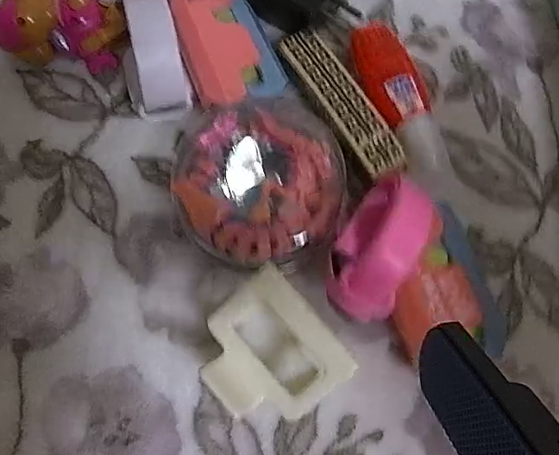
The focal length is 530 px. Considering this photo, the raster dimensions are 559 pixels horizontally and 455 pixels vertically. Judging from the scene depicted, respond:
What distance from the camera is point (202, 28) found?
0.739 ft

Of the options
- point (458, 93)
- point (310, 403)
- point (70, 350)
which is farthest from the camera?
point (458, 93)

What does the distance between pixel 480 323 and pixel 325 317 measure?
6.3 cm

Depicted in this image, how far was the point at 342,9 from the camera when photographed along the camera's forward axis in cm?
25.7

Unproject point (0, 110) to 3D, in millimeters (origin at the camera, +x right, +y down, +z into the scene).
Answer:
(-144, -59, 242)

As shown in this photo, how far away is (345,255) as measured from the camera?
0.172 metres

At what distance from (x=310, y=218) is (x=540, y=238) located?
4.35 inches

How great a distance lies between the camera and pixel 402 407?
20.1 centimetres

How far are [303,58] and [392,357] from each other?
136 millimetres

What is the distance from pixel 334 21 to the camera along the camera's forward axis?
0.835ft

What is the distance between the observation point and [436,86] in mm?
244

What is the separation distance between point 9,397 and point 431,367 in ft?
0.586

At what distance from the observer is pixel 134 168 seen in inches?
9.15

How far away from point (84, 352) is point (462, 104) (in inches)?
8.09

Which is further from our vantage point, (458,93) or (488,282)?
(458,93)

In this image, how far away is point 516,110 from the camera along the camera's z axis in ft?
0.788

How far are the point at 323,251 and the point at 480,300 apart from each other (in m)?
0.068

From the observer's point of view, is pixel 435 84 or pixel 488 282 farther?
pixel 435 84

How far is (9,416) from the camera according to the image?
0.648ft

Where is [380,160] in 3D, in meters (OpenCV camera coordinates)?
(0.043, -0.027, 0.217)

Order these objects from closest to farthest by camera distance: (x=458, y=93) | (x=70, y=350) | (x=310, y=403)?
(x=310, y=403) < (x=70, y=350) < (x=458, y=93)

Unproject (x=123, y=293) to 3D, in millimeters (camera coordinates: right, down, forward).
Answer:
(-65, 29, 215)

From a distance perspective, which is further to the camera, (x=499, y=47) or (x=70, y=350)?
(x=499, y=47)
